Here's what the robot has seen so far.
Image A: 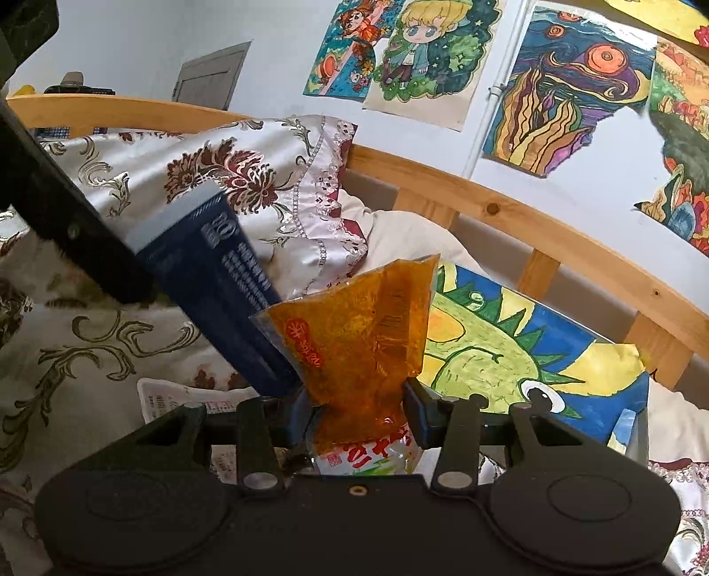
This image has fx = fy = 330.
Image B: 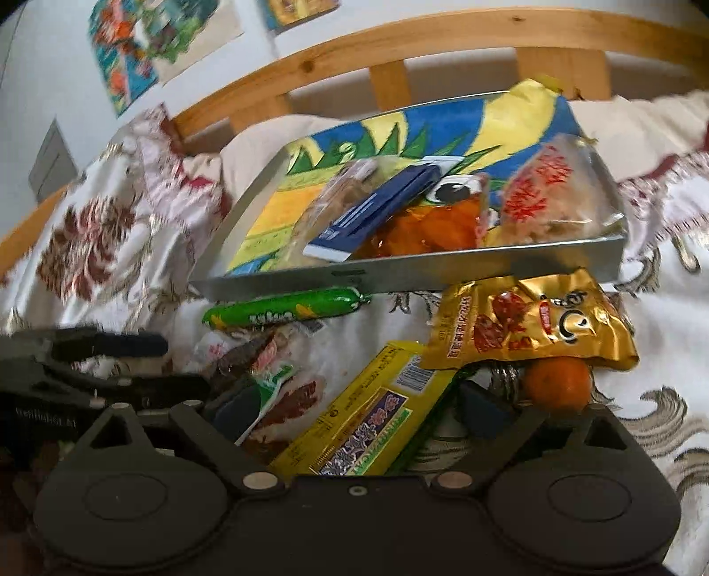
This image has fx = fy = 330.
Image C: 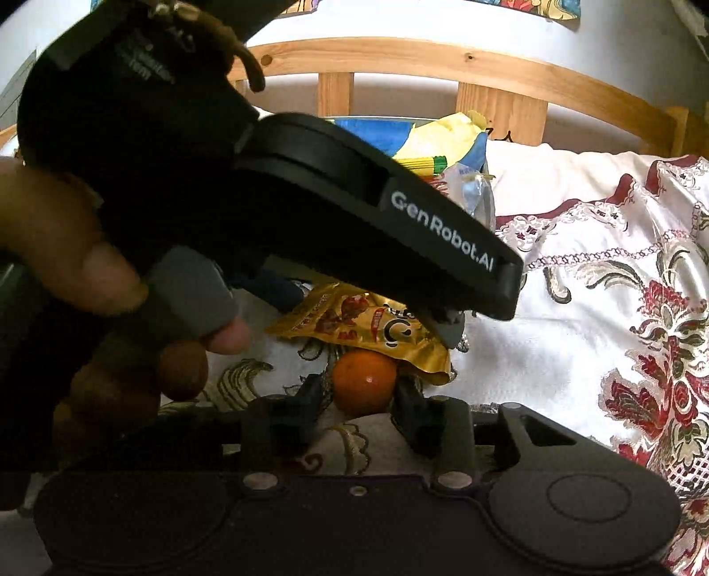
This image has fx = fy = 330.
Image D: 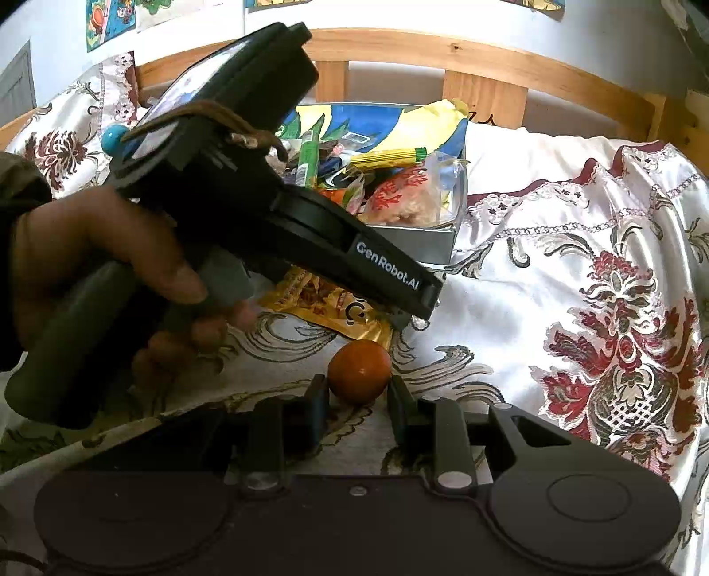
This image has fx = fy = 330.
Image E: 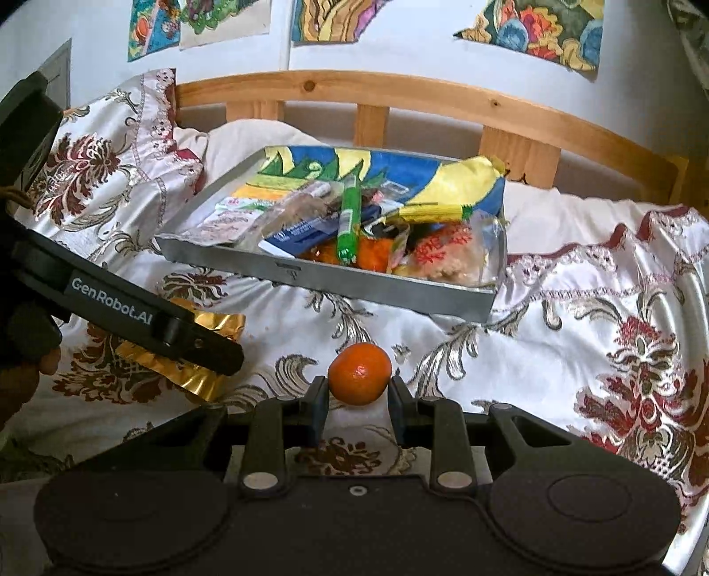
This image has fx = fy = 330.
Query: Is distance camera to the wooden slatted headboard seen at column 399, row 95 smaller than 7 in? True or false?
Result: False
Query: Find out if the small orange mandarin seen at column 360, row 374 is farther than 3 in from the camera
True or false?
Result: True
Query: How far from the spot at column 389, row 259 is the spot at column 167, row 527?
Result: About 9.4 in
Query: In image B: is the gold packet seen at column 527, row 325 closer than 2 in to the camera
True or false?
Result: False
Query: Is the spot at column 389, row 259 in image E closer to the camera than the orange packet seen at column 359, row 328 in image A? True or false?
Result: False
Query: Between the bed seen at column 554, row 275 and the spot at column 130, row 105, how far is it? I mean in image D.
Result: About 26.5 in
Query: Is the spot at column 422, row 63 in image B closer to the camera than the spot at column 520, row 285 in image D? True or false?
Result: False
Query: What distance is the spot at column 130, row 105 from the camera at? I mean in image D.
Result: About 15.9 in
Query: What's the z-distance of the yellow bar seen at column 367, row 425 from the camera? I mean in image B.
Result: About 5.5 in
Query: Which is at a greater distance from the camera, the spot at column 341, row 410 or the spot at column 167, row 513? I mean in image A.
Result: The spot at column 341, row 410
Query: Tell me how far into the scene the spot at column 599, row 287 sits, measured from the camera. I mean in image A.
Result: About 15.0 in
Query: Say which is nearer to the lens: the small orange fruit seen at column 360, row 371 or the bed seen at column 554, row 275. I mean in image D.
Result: The small orange fruit
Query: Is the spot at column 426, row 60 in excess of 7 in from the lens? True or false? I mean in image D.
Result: True
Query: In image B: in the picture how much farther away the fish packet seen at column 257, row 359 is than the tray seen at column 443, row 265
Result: About 1.2 in
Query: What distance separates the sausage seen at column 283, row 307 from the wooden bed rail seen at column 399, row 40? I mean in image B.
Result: About 13.6 in
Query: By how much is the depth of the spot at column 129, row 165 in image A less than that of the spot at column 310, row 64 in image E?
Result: 6.8 in
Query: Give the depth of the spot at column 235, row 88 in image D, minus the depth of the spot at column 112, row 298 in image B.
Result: -7.6 in
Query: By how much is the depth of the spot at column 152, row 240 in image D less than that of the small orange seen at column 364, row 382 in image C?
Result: 1.3 in
